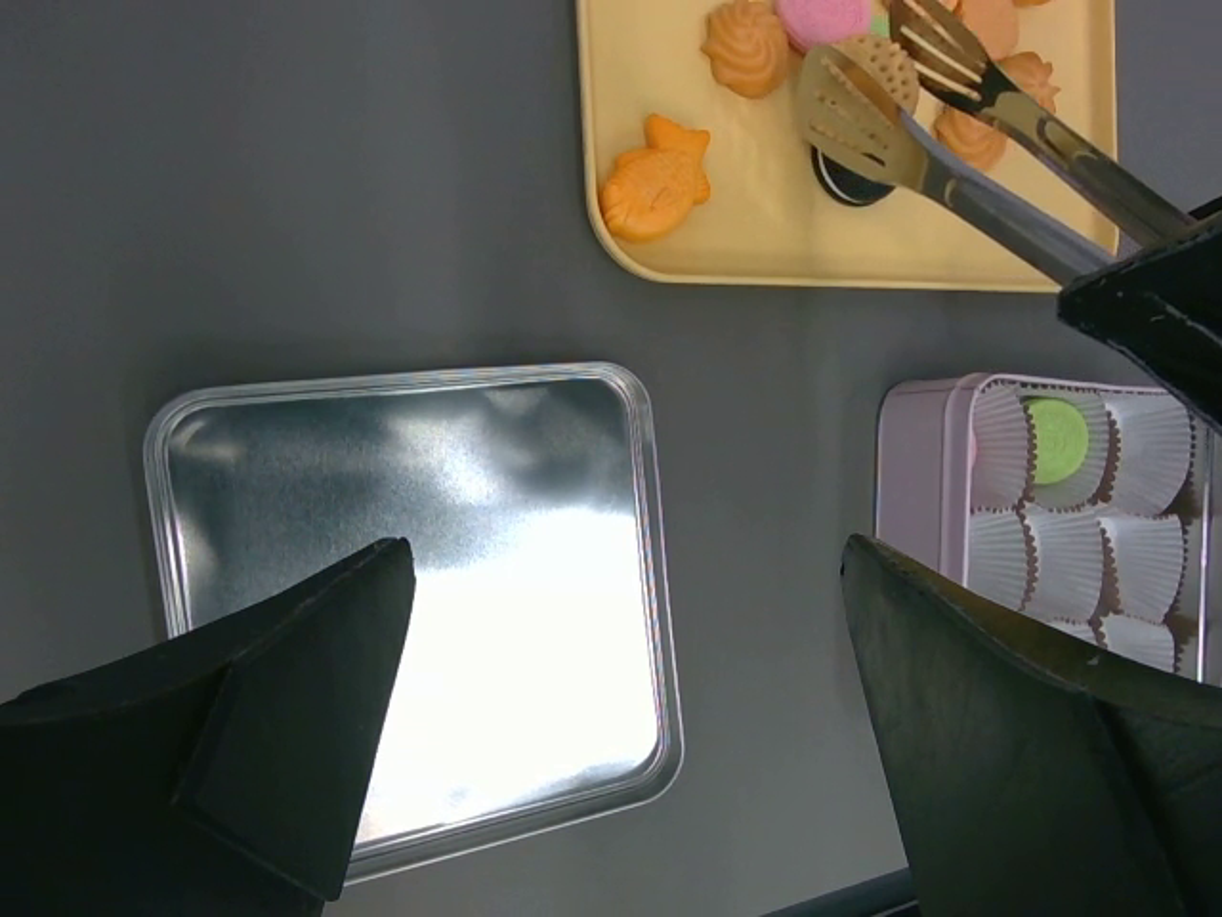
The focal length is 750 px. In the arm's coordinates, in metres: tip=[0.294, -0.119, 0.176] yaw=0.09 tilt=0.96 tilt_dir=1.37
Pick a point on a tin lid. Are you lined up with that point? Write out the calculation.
Tin lid: at (428, 574)
Going straight down, the gripper lands at: (482, 519)
Gap right in the image ~ -0.021 m
Gap up in the image ~ -0.020 m
Image right, in the arm's axes = (cos(yaw), sin(yaw)) = (cos(0.09), sin(0.09)) = (0.996, 0.090)
Image up, in the arm's axes = (-sin(yaw), cos(yaw)) = (-0.090, 0.996)
Move = gap right * image right + gap up * image up = -0.021 * (0.996, 0.090) + (-0.020) * (-0.090, 0.996) = (-0.019, -0.022) m
Target = tip + move = (0.294, -0.119) + (-0.019, -0.022) = (0.275, -0.141) m
Length of the move = sqrt((-0.019)**2 + (-0.022)**2) = 0.029 m
Lined up (within 0.02 m)? 0.029 >= 0.02, so no
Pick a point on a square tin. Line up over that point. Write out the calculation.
Square tin: at (921, 478)
Going straight down, the gripper lands at: (482, 519)
Gap right in the image ~ 0.195 m
Gap up in the image ~ 0.016 m
Image right, in the arm's axes = (cos(yaw), sin(yaw)) = (cos(0.09), sin(0.09)) = (0.996, 0.090)
Image up, in the arm's axes = (-sin(yaw), cos(yaw)) = (-0.090, 0.996)
Move = gap right * image right + gap up * image up = 0.195 * (0.996, 0.090) + 0.016 * (-0.090, 0.996) = (0.193, 0.033) m
Target = tip + move = (0.294, -0.119) + (0.193, 0.033) = (0.487, -0.086) m
Length of the move = sqrt(0.193**2 + 0.033**2) = 0.196 m
Already lined up (within 0.02 m)? 0.196 >= 0.02, so no
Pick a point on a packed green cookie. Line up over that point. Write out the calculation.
Packed green cookie: at (1056, 438)
Going straight down, the gripper lands at: (482, 519)
Gap right in the image ~ 0.281 m
Gap up in the image ~ 0.035 m
Image right, in the arm's axes = (cos(yaw), sin(yaw)) = (cos(0.09), sin(0.09)) = (0.996, 0.090)
Image up, in the arm's axes = (-sin(yaw), cos(yaw)) = (-0.090, 0.996)
Move = gap right * image right + gap up * image up = 0.281 * (0.996, 0.090) + 0.035 * (-0.090, 0.996) = (0.277, 0.060) m
Target = tip + move = (0.294, -0.119) + (0.277, 0.060) = (0.571, -0.059) m
Length of the move = sqrt(0.277**2 + 0.060**2) = 0.283 m
Already lined up (within 0.02 m)? 0.283 >= 0.02, so no
